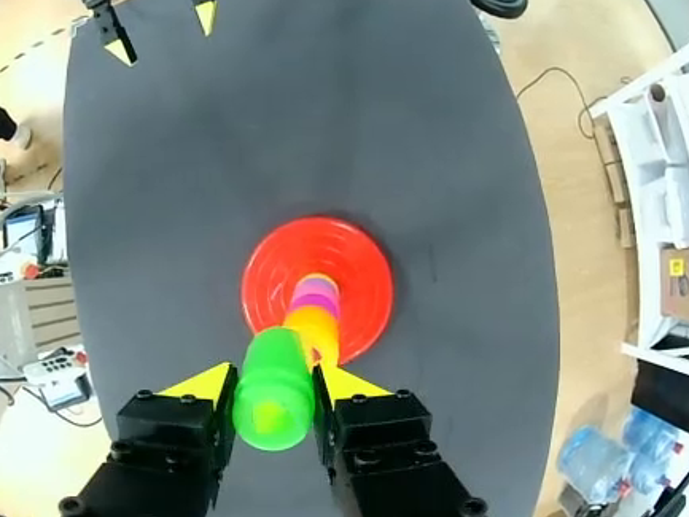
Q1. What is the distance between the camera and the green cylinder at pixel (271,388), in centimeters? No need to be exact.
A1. Approximately 9cm

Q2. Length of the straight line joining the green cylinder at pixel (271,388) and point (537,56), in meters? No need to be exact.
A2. Approximately 1.70m

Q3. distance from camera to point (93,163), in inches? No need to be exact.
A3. Approximately 15in

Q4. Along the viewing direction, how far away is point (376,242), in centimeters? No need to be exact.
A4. Approximately 39cm

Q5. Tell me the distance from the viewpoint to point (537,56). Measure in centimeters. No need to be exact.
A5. Approximately 115cm

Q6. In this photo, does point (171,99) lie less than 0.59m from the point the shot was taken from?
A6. Yes

